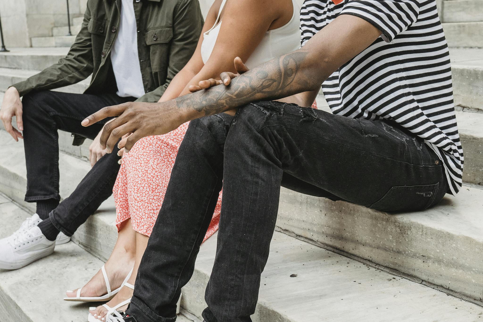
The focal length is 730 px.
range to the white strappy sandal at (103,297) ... 2.01 m.
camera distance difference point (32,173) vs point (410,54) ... 0.74 m.
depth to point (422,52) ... 1.69 m.
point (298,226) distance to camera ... 2.04 m.
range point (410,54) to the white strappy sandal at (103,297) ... 1.04 m.
